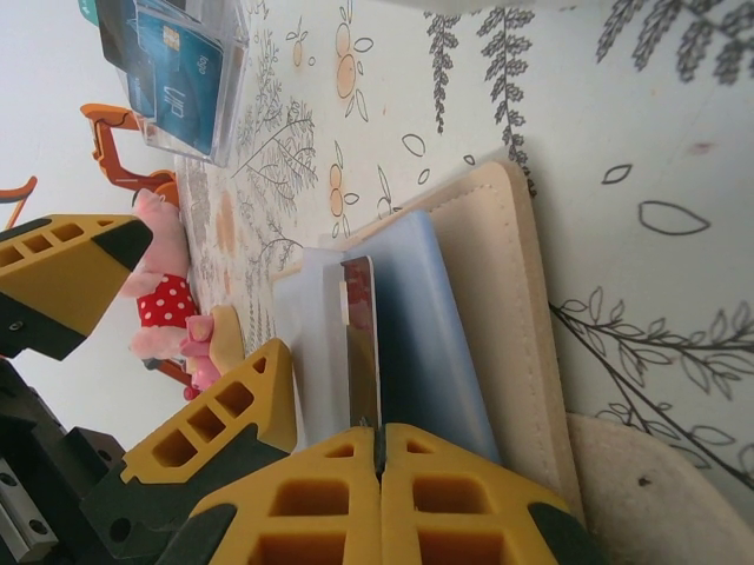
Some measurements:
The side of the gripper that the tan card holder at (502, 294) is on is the right.
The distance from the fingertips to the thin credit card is 2.3cm.
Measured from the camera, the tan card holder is 8.0cm away.
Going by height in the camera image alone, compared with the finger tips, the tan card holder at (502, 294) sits higher.
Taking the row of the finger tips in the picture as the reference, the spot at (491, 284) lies above it.
